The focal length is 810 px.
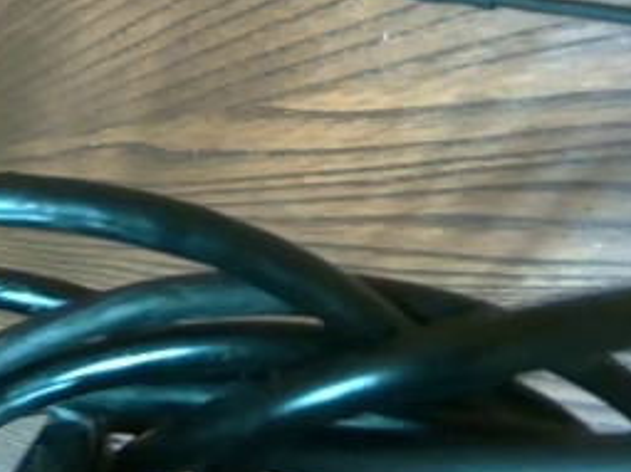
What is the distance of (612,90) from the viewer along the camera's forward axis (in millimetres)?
200

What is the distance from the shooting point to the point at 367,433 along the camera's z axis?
0.267 ft

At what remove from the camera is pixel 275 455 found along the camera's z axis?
0.270ft

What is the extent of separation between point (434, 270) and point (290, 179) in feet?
0.174

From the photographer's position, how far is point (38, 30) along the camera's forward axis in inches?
12.29

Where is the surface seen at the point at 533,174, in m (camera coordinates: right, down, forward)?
(0.053, -0.016, 0.216)

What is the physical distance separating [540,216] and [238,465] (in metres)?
0.154

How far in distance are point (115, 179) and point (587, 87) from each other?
0.577 ft

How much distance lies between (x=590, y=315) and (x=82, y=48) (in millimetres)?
260

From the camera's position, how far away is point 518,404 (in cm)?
8.3

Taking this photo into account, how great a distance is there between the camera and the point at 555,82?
0.678 ft

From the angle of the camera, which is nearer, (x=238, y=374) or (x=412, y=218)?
(x=238, y=374)

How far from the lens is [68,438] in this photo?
82mm

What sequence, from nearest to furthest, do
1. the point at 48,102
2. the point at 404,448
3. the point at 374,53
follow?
the point at 404,448 → the point at 374,53 → the point at 48,102

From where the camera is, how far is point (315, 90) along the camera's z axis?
245 mm

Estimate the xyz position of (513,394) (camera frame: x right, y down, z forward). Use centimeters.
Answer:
(1.8, 1.5, 8.4)

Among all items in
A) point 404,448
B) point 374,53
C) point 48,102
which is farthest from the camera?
point 48,102

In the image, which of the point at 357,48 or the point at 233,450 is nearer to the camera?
the point at 233,450

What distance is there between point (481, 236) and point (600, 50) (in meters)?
0.056

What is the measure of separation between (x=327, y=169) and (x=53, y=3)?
0.459 feet

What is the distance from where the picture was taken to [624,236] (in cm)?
20.8

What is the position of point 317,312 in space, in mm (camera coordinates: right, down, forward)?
(0, 7, 82)

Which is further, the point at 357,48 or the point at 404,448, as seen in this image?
the point at 357,48
